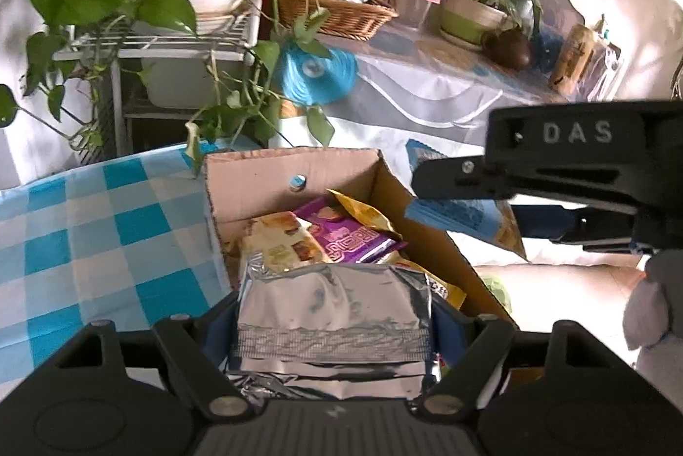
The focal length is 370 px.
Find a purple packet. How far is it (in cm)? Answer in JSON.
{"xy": [349, 242], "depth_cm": 30.8}
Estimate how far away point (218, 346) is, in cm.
10.6
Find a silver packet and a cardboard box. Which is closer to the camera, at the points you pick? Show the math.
Silver packet: at (321, 313), depth ~ 12.0 cm
Cardboard box: at (246, 185), depth ~ 33.4 cm
Comparison: 12.0 < 33.4
Closer to the camera: silver packet
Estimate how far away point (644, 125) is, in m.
0.063
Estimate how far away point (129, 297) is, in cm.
27.2
